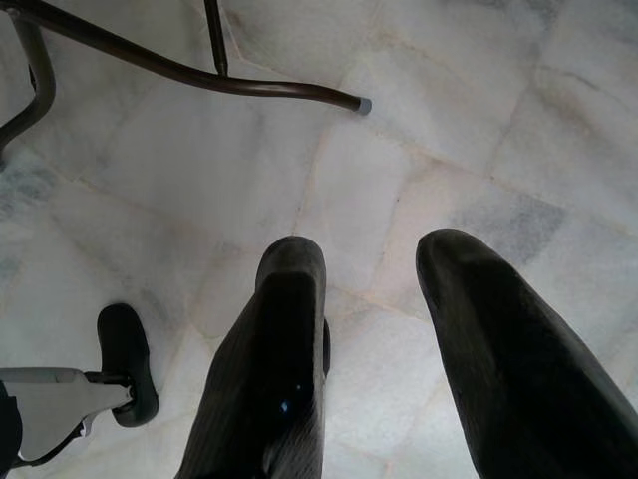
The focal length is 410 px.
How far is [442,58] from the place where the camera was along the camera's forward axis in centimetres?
65.5

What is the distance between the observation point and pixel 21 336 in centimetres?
65.9

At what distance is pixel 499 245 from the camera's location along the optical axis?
2.110 ft

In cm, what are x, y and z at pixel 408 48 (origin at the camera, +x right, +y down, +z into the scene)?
(14.6, -30.6, 65.7)

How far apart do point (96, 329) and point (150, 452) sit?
0.707 ft

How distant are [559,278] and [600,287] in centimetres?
6.6

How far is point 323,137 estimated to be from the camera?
2.147ft

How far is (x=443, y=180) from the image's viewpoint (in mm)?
648

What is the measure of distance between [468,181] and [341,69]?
0.275 metres

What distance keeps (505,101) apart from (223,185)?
47.9cm

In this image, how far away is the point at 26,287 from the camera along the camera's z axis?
2.170 feet

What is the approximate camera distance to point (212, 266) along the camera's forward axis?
650mm

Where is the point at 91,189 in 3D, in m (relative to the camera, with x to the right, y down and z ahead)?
(-0.377, -0.076, 0.662)

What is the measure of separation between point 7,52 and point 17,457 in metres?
0.643

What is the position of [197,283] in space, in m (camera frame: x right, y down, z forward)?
(-0.196, 0.079, 0.650)

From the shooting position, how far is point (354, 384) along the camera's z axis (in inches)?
25.12

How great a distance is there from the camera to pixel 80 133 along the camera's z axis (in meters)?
0.666

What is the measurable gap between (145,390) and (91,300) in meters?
0.172
